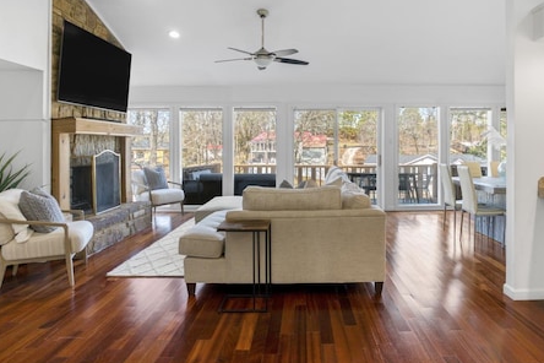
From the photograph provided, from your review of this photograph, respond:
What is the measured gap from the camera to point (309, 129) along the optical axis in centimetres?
724

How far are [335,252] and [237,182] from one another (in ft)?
14.2

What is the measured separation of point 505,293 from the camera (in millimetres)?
3133

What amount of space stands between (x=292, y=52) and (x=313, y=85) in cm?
262

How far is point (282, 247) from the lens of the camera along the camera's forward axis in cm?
324

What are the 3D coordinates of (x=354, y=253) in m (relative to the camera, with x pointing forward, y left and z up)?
(3.21, -0.69, -0.59)

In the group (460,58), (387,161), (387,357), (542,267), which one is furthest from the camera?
(387,161)

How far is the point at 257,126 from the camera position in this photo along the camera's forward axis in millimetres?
7293

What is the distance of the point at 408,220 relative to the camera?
628 cm

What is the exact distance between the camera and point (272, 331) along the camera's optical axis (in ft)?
8.75

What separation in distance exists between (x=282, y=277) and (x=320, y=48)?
405cm

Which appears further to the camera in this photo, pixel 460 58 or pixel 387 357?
pixel 460 58

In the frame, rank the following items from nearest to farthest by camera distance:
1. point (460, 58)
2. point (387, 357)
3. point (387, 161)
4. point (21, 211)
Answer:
point (387, 357), point (21, 211), point (460, 58), point (387, 161)

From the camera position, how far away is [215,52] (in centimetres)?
616

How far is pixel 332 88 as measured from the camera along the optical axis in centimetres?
706

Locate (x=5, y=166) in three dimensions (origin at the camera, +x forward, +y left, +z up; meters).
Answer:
(4.14, 2.70, 0.17)

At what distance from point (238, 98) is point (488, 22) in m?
4.30

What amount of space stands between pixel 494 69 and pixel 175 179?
6.12m

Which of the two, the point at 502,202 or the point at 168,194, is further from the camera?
the point at 168,194

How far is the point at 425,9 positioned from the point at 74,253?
506cm

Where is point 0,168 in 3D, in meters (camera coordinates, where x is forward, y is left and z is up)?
(4.48, 2.97, 0.16)

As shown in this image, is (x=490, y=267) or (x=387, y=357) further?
(x=490, y=267)

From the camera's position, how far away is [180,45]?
6.04m
